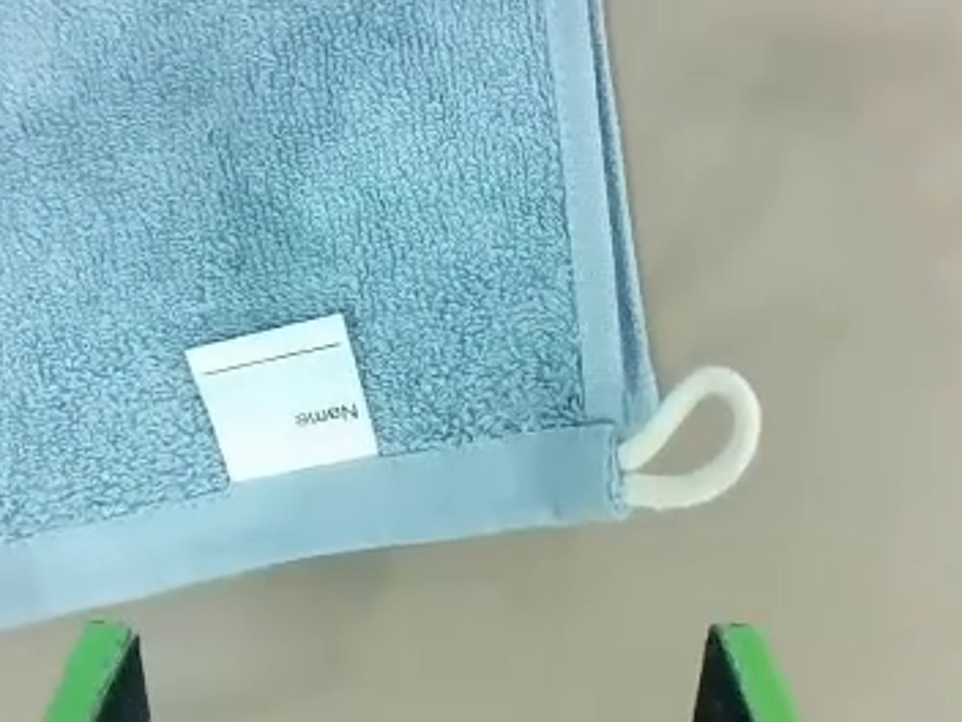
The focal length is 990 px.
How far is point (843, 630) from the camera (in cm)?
23.7
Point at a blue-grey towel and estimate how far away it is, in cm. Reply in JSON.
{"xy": [162, 23], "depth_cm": 17.0}
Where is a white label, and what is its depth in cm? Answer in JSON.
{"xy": [285, 397], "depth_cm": 19.9}
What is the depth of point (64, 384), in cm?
19.4
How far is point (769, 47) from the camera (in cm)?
18.1
